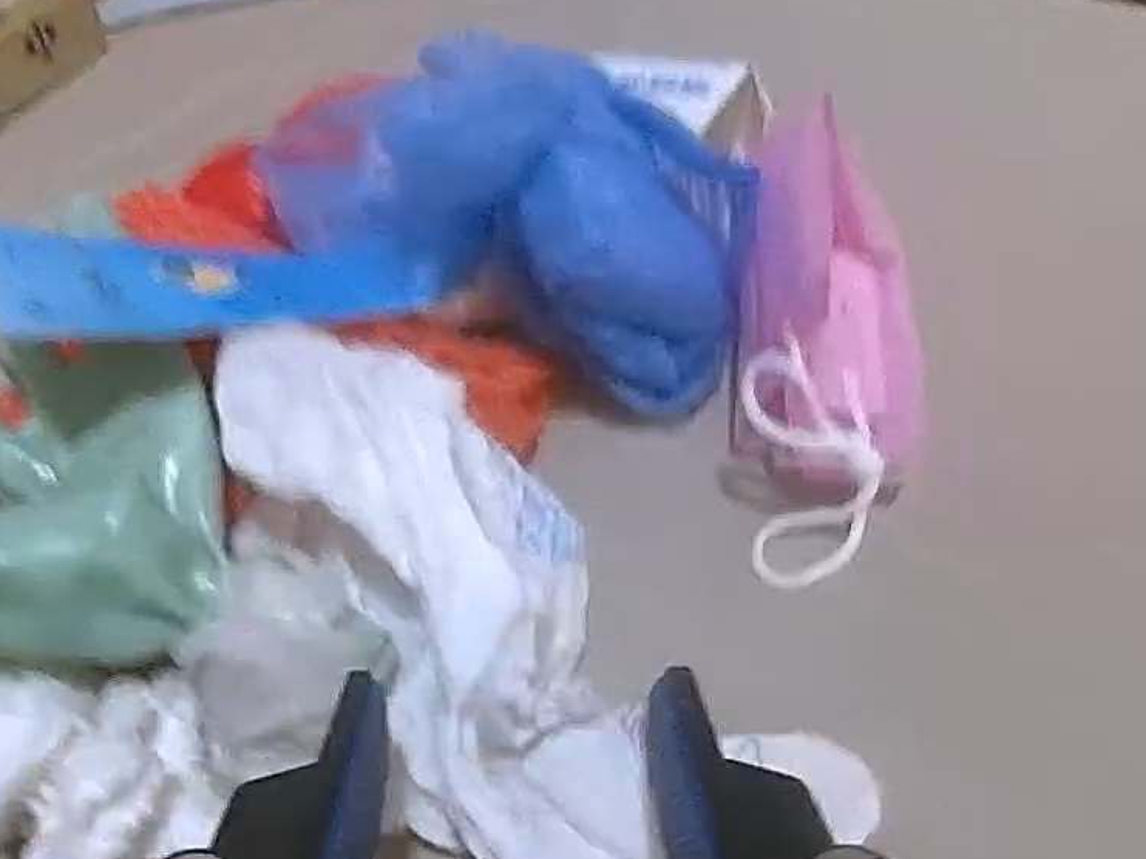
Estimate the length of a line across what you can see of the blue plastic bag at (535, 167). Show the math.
Real span ~ 5.1 cm
Edges: (481, 279), (588, 60)
Span in the image = sqrt((588 - 481)**2 + (279 - 60)**2) = 244 px
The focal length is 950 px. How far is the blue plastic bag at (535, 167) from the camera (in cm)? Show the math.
Distance from the camera = focal length * real span / span in the image = 950 * 5.1 / 244 = 19.9 cm
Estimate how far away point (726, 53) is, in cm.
34.1
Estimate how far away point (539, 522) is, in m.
0.153
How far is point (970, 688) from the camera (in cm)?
14.5
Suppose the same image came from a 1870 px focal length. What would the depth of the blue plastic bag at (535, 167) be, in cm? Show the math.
Distance from the camera = focal length * real span / span in the image = 1870 * 5.1 / 244 = 39.1 cm
